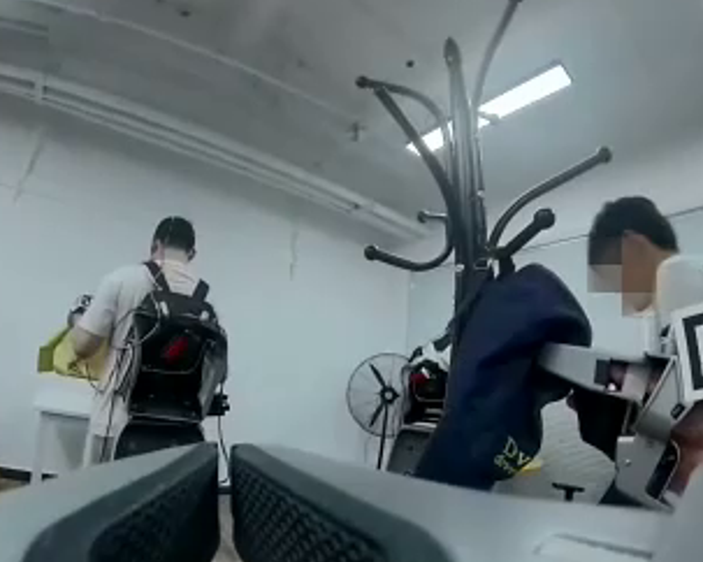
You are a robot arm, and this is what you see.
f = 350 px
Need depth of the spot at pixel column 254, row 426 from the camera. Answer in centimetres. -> The camera sees the spot at pixel column 254, row 426 at a depth of 288.3 centimetres.
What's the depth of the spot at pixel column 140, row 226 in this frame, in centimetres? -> Relative to the camera, the spot at pixel column 140, row 226 sits at a depth of 245.9 centimetres.
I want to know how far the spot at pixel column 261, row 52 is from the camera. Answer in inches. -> The depth of the spot at pixel column 261, row 52 is 111.2 inches.
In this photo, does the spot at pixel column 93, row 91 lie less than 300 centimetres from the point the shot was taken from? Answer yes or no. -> yes
